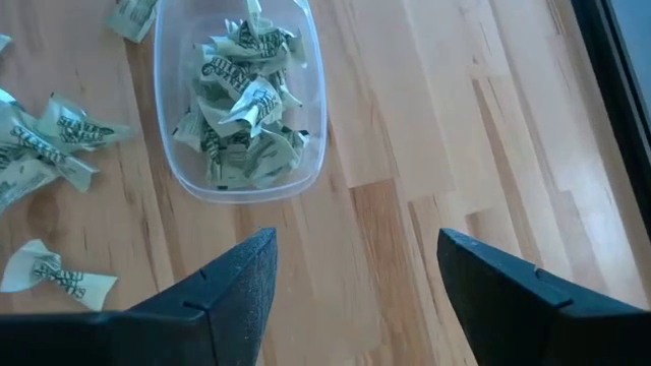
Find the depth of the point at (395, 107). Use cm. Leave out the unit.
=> 26.8
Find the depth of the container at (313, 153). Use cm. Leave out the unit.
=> 24.8
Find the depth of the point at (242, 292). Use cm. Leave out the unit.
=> 7.4
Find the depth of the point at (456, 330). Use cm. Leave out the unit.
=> 25.3
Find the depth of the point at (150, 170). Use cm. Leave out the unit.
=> 22.1
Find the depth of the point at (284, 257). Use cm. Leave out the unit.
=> 23.3
